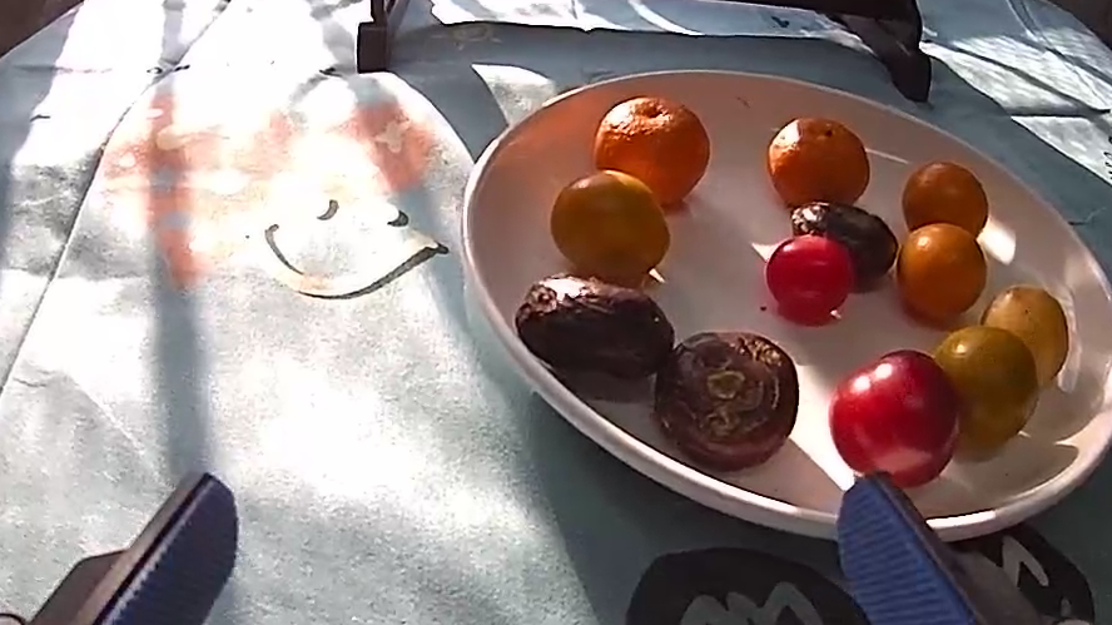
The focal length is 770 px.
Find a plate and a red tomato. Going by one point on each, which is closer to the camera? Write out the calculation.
Plate: pixel (733, 219), depth ≈ 31.7 cm
Red tomato: pixel (809, 276), depth ≈ 26.0 cm
Depths: 26.0 < 31.7
Answer: red tomato
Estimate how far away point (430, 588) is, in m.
0.188
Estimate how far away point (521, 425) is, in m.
0.232
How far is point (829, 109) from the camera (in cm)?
36.2
